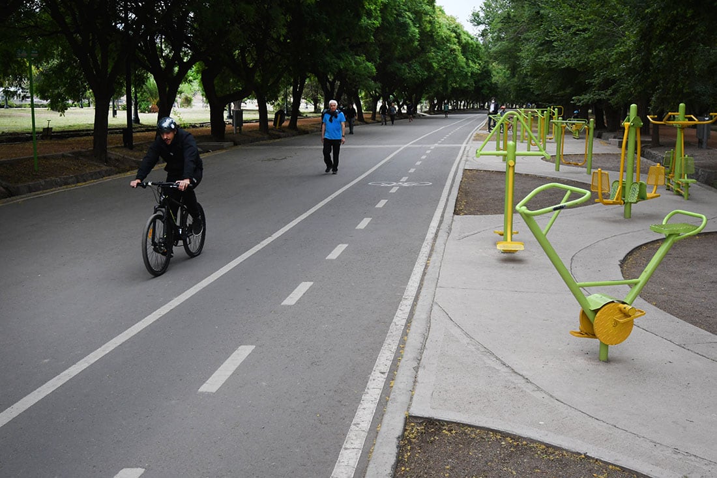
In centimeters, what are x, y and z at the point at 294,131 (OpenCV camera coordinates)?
(-351, -586, 4169)

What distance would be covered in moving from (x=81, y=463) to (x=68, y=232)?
309 inches

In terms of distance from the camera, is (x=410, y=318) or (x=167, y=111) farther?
(x=167, y=111)

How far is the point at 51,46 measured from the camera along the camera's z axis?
28812 millimetres

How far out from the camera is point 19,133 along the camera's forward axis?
117 feet

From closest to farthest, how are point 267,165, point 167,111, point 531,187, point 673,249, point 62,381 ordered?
1. point 62,381
2. point 673,249
3. point 531,187
4. point 267,165
5. point 167,111

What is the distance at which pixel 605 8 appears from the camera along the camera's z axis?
22.6m

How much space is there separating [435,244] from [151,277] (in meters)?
3.79

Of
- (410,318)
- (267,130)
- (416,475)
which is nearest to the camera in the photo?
(416,475)

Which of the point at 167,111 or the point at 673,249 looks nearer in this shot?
the point at 673,249

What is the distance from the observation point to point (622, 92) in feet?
71.4

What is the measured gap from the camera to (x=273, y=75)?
38.8 m

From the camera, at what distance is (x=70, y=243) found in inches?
421

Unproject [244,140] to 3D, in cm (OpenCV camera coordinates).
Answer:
(-500, -434, 3353)

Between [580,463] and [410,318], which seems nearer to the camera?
[580,463]

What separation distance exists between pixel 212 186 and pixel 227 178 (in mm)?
1859

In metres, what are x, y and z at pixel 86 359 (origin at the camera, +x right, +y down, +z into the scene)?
(-2.15, 0.95, 6.03)

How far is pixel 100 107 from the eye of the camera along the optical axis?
861 inches

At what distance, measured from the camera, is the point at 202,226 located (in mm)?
9828

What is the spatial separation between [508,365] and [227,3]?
19.7 metres

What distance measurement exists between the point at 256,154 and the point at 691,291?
2038cm

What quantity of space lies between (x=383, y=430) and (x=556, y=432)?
1.03 m

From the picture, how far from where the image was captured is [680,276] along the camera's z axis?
343 inches
